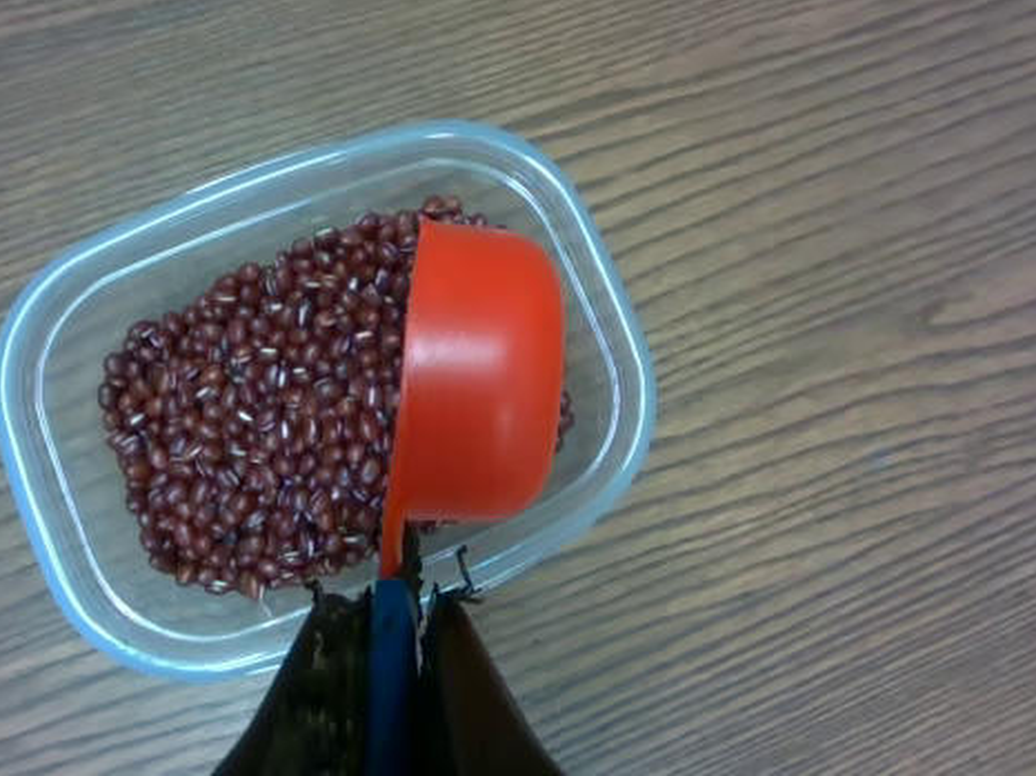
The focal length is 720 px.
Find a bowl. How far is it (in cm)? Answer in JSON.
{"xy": [187, 634], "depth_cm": 17.4}
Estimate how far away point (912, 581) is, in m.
0.26
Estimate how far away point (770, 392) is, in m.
0.26
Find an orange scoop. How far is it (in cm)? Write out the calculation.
Position in the image: (474, 434)
Opposite edges: (465, 519), (498, 230)
Size in the image = sqrt((498 - 465)^2 + (519 - 230)^2) = 291 px
Real size ≈ 5.3 cm
Depth = focal length * real size / size in the image = 720 * 5.3 / 291 = 13.1 cm
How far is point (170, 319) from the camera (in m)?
0.21
